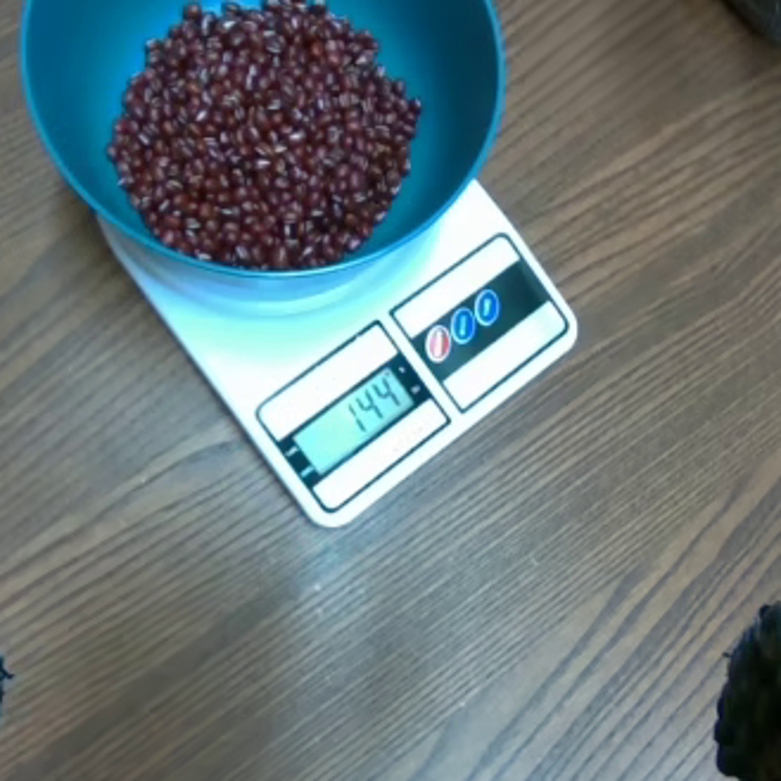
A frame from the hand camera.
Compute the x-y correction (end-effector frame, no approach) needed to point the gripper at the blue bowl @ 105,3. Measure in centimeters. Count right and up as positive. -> [-10, 8]
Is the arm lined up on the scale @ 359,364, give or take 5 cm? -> No.
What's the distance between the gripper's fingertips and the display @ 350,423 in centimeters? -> 24
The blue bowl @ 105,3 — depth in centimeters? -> 29
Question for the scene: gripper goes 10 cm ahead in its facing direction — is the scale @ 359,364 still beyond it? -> Yes.
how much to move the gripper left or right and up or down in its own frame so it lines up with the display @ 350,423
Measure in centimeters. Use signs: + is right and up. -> [-1, -9]
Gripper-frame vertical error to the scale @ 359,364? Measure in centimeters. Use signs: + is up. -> -7
